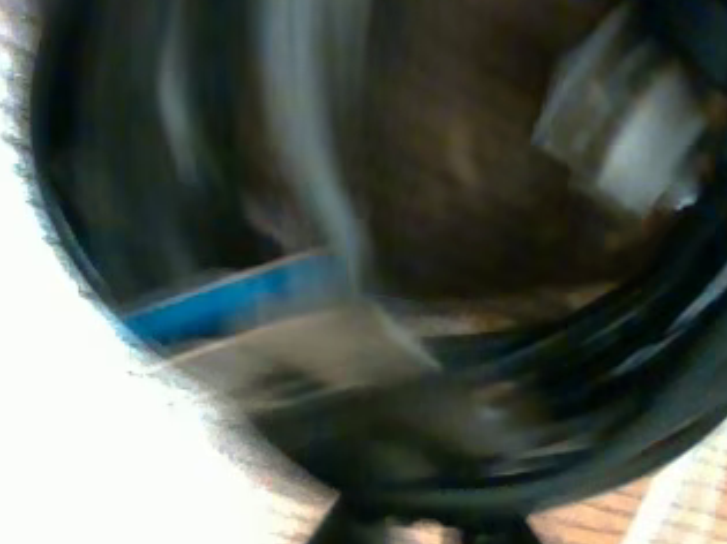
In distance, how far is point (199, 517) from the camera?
12.4cm

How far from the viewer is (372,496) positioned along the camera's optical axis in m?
0.098

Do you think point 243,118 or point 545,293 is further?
point 545,293

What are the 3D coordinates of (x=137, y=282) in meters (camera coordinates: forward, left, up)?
(0.100, 0.029, -0.001)

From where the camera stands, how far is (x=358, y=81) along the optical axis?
0.097 meters

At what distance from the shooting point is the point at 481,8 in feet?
0.312

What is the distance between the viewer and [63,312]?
0.338 feet

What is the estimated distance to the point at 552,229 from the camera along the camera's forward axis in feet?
0.360

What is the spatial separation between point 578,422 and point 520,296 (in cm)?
2.1

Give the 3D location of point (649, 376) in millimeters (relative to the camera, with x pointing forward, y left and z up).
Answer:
(108, -43, -16)

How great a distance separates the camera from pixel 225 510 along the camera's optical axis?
0.124 meters

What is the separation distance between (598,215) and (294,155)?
46 millimetres

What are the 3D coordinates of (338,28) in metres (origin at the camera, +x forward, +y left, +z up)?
(0.093, 0.003, 0.030)

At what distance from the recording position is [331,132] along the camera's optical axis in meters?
0.098

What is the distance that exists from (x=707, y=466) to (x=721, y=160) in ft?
0.218

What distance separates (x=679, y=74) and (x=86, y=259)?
8.3cm

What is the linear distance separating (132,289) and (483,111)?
0.171ft

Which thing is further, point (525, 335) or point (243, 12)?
point (525, 335)

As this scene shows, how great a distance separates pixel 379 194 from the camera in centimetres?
10.4

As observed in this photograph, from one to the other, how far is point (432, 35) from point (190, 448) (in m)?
0.071
